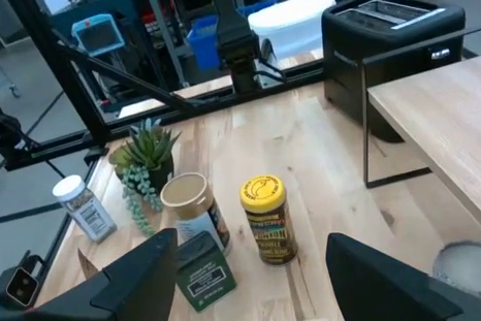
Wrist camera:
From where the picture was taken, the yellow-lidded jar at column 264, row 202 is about 34.1 centimeters away.
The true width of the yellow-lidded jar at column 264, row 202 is 4.3 centimeters.
